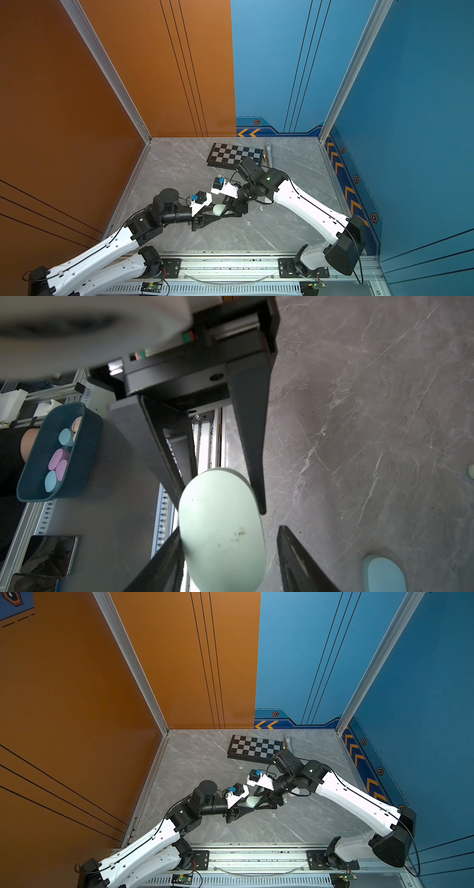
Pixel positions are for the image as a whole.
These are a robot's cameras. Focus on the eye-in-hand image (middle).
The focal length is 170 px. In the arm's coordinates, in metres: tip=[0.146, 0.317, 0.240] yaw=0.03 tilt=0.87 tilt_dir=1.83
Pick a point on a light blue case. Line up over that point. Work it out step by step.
Light blue case: at (383, 574)
Spot straight below the gripper: (229, 533)
Error right in the image ≈ 0.152 m
Error up in the image ≈ -0.065 m
Image right, in the arm's axes = (cos(yaw), sin(yaw)) = (cos(0.03), sin(0.03)) = (1.000, 0.030)
Image up, in the arm's axes = (-sin(yaw), cos(yaw)) = (-0.030, 1.000)
Move = error right × image right + error up × image up = 0.152 × (1.000, 0.030) + (-0.065) × (-0.030, 1.000) = (0.154, -0.060) m
Goal = tip + move = (0.146, 0.317) + (0.154, -0.060) = (0.300, 0.257) m
Length of the move = √(0.154² + (-0.060)²) = 0.165 m
Already lined up (within 0.02 m)? 0.165 ≥ 0.02, so no
